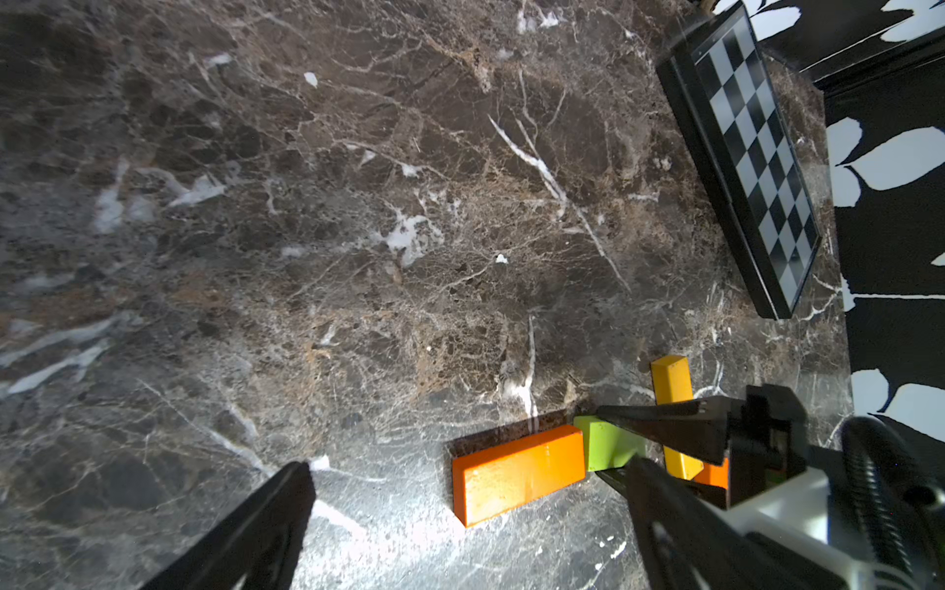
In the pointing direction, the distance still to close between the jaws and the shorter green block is 9.4 cm.
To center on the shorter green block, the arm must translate right.
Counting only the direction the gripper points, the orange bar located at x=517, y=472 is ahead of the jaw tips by 6.2 cm.
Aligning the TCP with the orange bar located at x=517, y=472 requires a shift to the right.
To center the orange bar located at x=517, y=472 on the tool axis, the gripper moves 3.0 cm right and 8.6 cm down.
